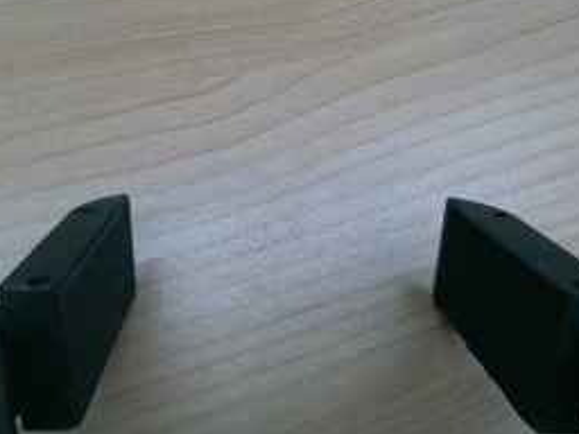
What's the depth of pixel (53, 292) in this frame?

60 mm.

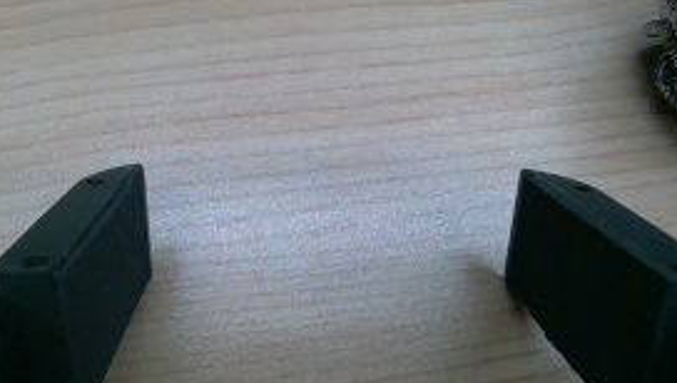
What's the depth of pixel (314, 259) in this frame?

110 mm.

